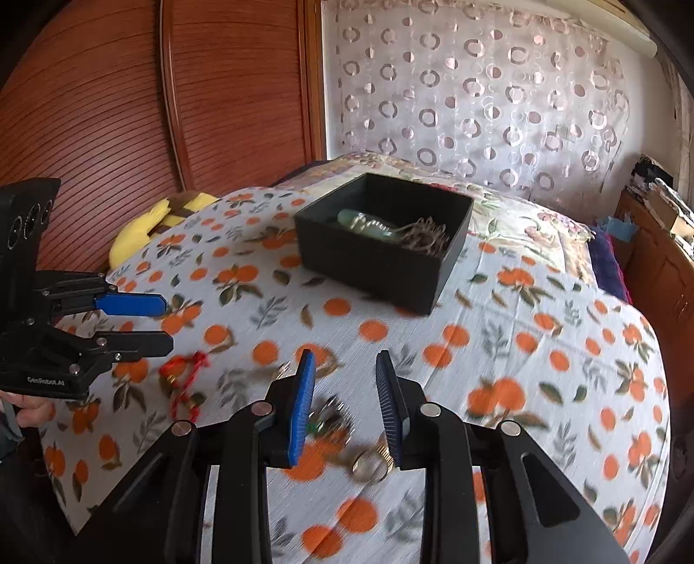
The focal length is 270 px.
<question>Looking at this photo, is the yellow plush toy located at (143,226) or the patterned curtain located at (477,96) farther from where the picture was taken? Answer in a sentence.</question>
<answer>Of the yellow plush toy located at (143,226) and the patterned curtain located at (477,96), the more remote from the camera is the patterned curtain.</answer>
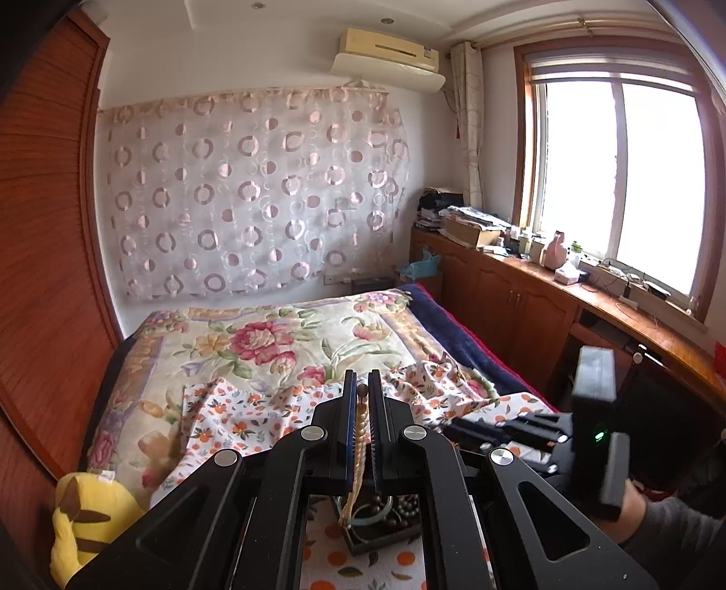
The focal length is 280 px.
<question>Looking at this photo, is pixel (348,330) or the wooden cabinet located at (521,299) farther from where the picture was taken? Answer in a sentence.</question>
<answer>Of pixel (348,330) and the wooden cabinet located at (521,299), the more remote from the camera is the wooden cabinet located at (521,299).</answer>
